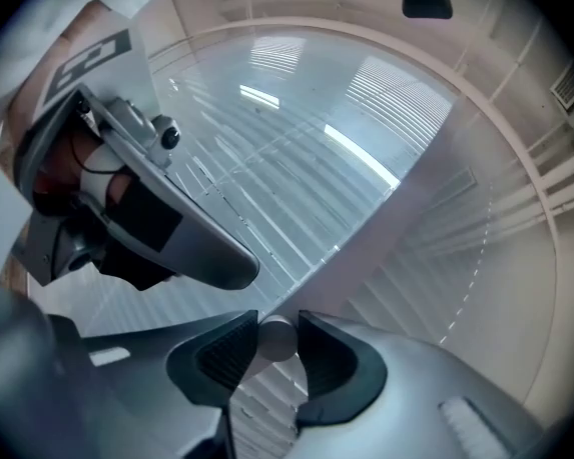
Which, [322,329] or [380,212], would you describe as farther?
[380,212]

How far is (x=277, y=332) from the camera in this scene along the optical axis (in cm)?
9.4

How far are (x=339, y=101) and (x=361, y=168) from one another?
8.63 inches

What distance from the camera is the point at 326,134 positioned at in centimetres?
22.0

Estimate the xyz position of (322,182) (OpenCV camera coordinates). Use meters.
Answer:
(0.044, -0.059, 0.183)

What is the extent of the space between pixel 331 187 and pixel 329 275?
0.11 m

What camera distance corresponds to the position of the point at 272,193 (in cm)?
17.9

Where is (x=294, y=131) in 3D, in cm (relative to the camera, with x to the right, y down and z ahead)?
(1.3, -16.0, 22.4)

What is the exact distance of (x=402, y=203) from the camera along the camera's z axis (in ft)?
0.49

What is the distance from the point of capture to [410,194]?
15.0 cm

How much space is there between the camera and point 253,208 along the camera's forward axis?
17.2cm

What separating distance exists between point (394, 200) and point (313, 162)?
112 mm

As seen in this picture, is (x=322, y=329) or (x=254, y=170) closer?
(x=322, y=329)

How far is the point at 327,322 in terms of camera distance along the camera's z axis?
76 mm

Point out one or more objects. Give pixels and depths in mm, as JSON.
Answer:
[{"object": "blind rod", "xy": [276, 341], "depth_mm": 93}]

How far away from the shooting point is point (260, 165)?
197 mm

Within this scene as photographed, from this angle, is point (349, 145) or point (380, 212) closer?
point (380, 212)
